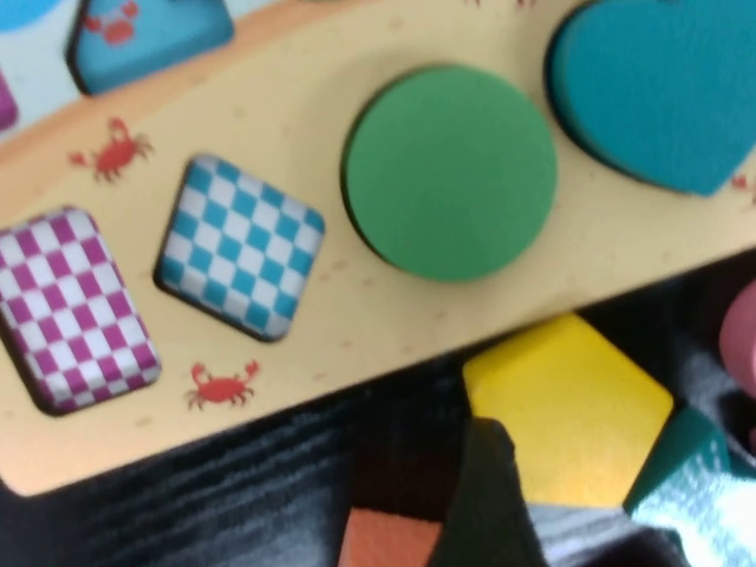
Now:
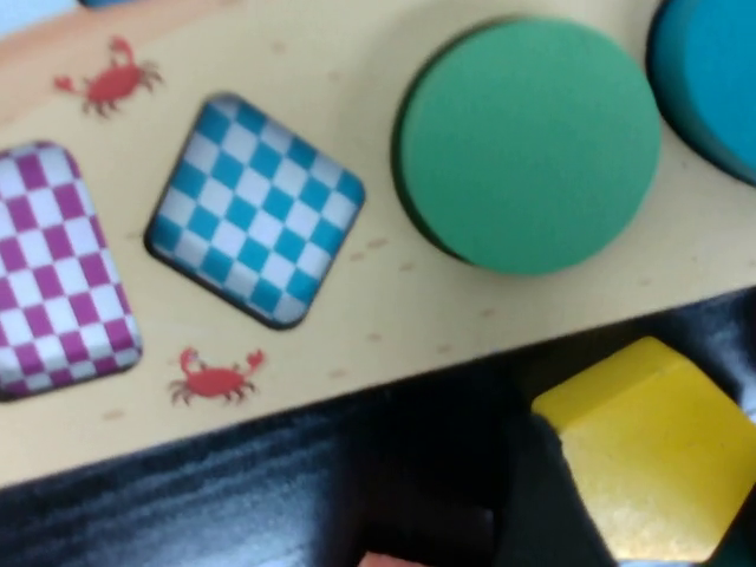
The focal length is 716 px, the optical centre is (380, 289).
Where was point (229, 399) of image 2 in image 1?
[234, 403]
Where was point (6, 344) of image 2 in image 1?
[57, 369]
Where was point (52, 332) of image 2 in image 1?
[91, 357]
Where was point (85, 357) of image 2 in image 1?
[119, 376]
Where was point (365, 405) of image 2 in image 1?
[348, 402]
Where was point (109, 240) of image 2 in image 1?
[126, 280]
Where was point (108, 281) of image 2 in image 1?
[130, 313]
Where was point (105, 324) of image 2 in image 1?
[132, 348]
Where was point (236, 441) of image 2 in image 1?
[245, 439]
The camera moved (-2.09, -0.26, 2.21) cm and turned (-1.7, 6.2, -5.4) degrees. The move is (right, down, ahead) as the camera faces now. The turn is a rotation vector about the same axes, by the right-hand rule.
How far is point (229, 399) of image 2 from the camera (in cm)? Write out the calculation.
Match in image 1: (234, 403)
Lens distortion: small
With the camera's turn undone = (234, 403) rotated by (1.7, -6.2, 5.4) degrees = (143, 366)
Parallax in x = 143 - 229 = -86 px
Pixels from centre = 143 - 380 = -237 px
Depth = (focal length × move right - pixels from centre × move ahead) / parallax = (716 × (-2.09) - (-237) × 2.21) / (-86) = (-1496.44 - (-523.77)) / (-86) = -972.67 / (-86) = 11.3 cm
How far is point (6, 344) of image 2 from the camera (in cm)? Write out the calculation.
Match in image 1: (57, 369)
Lens distortion: small
With the camera's turn undone = (57, 369) rotated by (1.7, -6.2, 5.4) degrees = (-46, 315)
Parallax in x = -46 - 6 = -52 px
Pixels from centre = -46 - 380 = -426 px
Depth = (focal length × move right - pixels from centre × move ahead) / parallax = (716 × (-2.09) - (-426) × 2.21) / (-52) = (-1496.44 - (-941.46)) / (-52) = -554.98 / (-52) = 10.7 cm
